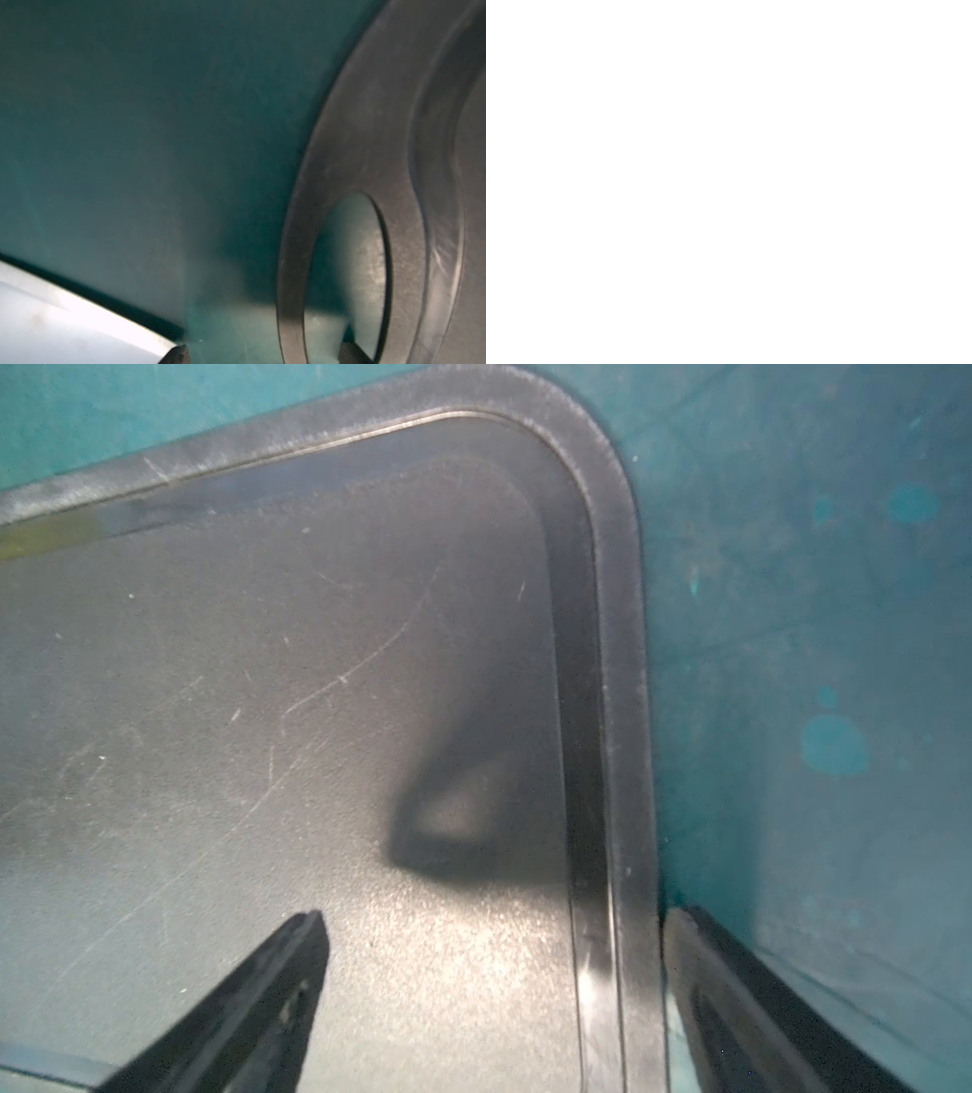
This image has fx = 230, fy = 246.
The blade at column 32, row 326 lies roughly 4.4 in from the fingertips.
